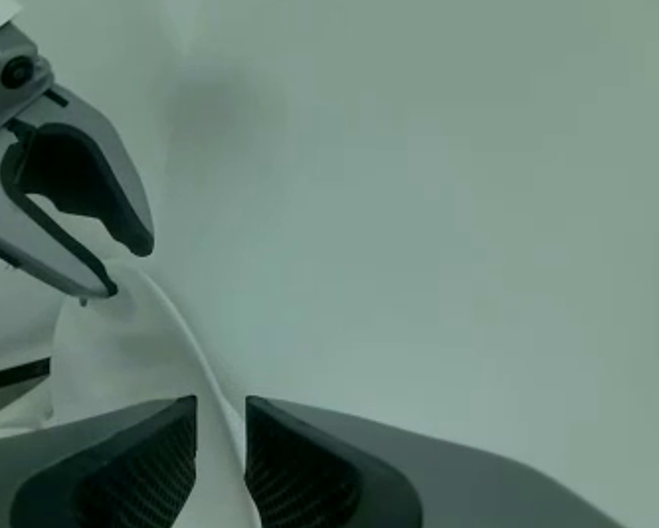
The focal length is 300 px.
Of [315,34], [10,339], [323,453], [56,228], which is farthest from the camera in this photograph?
[10,339]

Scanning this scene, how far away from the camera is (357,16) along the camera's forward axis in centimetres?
35.2

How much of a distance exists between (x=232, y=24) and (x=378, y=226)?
0.46 meters

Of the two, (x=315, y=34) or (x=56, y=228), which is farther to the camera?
(x=315, y=34)

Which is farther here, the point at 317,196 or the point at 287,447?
the point at 317,196

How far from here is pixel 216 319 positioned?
665 millimetres

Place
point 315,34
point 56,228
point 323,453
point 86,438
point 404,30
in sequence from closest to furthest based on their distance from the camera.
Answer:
point 86,438, point 323,453, point 56,228, point 404,30, point 315,34

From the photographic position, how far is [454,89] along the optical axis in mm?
323

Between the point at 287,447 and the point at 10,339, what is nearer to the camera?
the point at 287,447

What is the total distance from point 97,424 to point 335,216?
16.04 inches

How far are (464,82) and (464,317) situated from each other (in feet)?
0.87

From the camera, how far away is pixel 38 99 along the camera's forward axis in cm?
8.9

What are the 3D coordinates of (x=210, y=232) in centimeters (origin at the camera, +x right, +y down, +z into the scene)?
(-25.4, -7.0, 61.4)

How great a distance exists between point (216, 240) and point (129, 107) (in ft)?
1.15

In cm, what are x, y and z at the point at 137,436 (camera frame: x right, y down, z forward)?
(-4.9, 4.9, 6.3)

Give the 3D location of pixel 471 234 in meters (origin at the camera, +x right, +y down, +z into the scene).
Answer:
(0.163, -0.032, 0.351)

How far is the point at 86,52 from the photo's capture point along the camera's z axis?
0.35 meters

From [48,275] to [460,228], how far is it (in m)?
0.39

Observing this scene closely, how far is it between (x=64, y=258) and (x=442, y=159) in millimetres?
375

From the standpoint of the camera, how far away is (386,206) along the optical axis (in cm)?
40.1

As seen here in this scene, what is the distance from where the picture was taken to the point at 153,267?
0.76m

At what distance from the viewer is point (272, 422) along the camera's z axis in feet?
0.32

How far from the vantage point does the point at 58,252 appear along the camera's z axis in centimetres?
10.1
